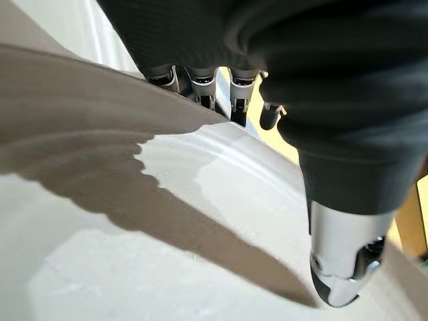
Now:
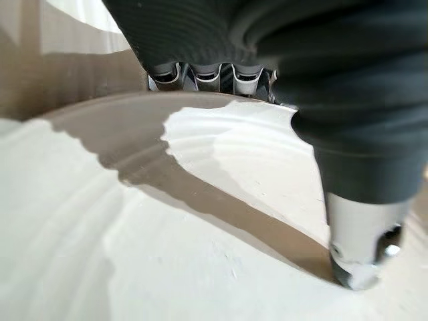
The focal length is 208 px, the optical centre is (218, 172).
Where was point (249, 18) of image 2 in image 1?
on the gripper
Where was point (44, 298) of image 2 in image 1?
out of view
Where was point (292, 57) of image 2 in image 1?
on the gripper
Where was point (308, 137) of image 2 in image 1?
on the gripper
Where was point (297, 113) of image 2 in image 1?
on the gripper
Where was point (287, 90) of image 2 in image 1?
on the gripper
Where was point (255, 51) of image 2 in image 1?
on the gripper
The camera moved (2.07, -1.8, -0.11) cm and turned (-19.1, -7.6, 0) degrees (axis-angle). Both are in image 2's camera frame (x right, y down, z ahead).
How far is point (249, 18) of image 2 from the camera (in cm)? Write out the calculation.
In image 1: it moves with the camera, so can't triangulate
Depth ~ 5.4 cm
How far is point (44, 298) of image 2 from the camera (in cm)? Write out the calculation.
In image 1: out of view, so can't triangulate
Depth ~ 8.0 cm
